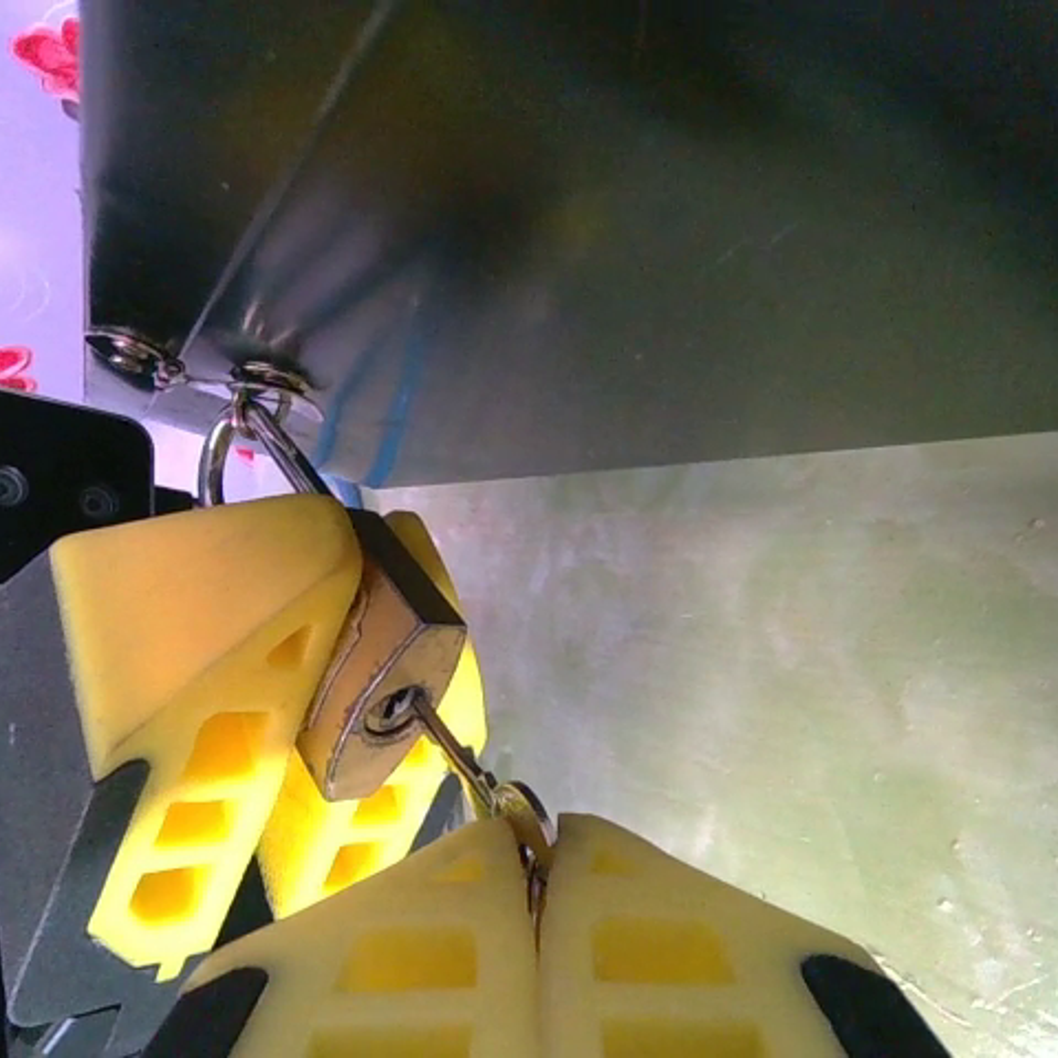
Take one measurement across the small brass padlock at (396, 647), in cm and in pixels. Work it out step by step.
Real size: about 3.2 cm
Edge pixels: (364, 797), (416, 557)
Size in the image = sqrt((416 - 364)^2 + (797 - 557)^2) = 246 px
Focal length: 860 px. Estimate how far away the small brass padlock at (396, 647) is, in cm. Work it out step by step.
Depth = focal length * real size / size in the image = 860 * 3.2 / 246 = 11.2 cm
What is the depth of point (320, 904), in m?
0.073
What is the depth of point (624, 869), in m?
0.078
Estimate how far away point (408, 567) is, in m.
0.109
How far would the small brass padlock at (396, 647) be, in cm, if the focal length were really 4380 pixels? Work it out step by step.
Depth = focal length * real size / size in the image = 4380 * 3.2 / 246 = 57.0 cm
